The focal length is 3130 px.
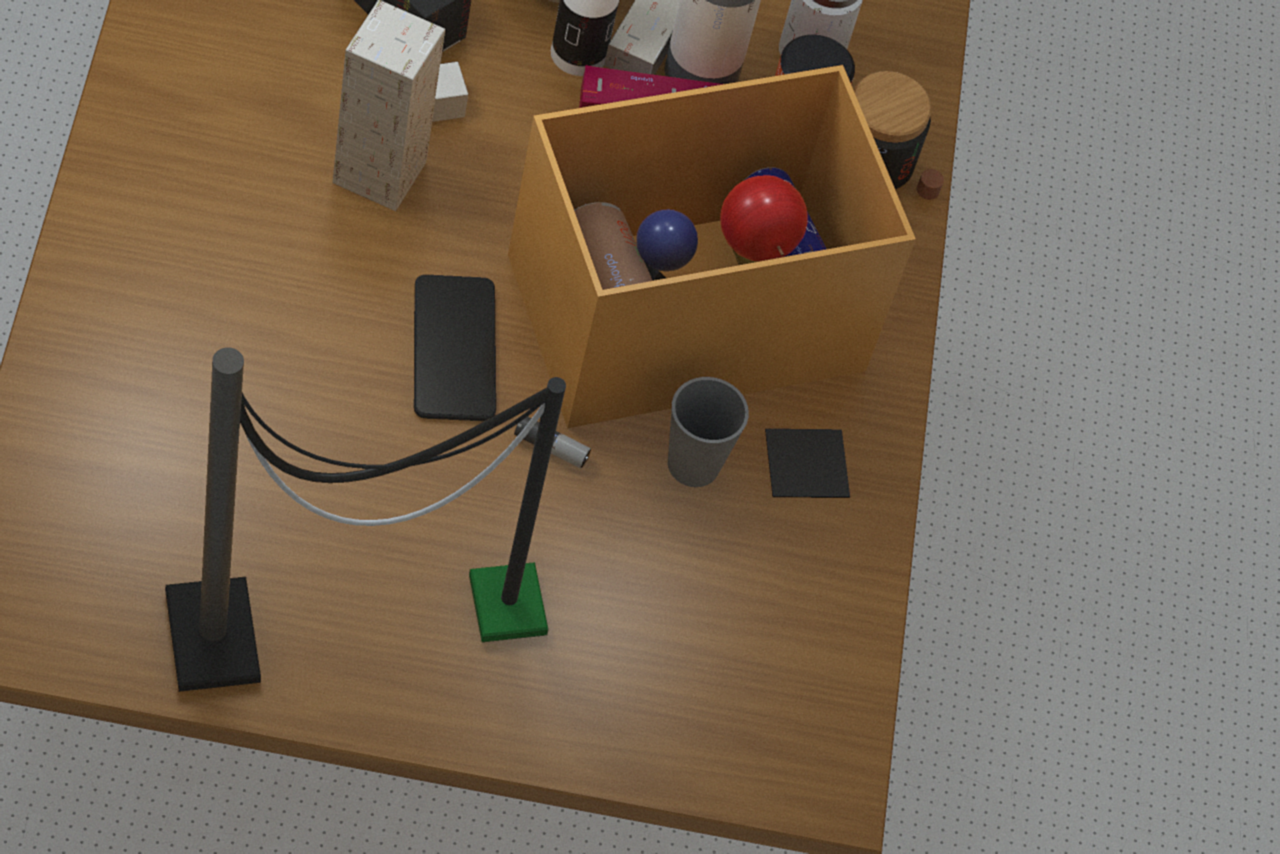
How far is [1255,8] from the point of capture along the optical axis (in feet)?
13.928

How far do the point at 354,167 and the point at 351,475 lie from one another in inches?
20.54

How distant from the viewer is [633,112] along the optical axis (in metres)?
2.846

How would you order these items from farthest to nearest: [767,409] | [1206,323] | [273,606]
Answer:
[1206,323]
[767,409]
[273,606]

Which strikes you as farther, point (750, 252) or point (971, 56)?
point (971, 56)

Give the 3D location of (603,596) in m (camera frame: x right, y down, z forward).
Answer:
(-0.033, 0.153, 2.816)

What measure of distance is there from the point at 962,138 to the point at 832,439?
1.206 m

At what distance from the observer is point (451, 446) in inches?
99.55

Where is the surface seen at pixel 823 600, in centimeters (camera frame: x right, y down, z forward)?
(16.7, 15.8, 284.6)

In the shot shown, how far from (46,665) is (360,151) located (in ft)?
1.919

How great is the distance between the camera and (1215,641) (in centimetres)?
370.8

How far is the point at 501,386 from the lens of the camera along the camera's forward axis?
2.918 metres

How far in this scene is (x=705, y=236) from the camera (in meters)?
3.039

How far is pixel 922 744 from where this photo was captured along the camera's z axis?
3.580m

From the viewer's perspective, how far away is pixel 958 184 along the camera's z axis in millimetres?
4014

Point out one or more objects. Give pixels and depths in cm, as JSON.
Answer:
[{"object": "cup", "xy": [704, 429], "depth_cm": 289.4}, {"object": "cylinder", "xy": [930, 184], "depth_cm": 308.9}]

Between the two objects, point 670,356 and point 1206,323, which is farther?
point 1206,323

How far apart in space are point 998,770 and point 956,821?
0.280ft
